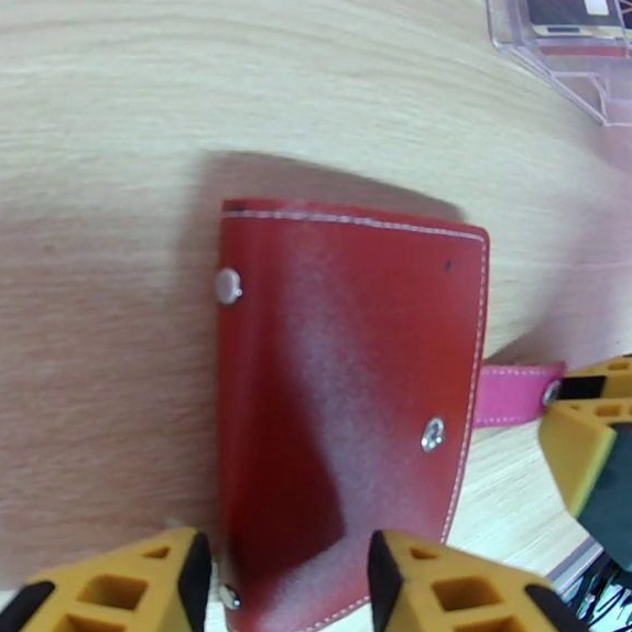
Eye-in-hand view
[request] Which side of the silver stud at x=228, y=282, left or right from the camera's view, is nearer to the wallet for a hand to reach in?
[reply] Right
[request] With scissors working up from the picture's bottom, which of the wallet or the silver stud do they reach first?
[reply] The wallet
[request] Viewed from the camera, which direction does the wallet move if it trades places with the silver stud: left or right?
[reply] Left
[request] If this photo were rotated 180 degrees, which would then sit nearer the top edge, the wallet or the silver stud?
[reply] The wallet
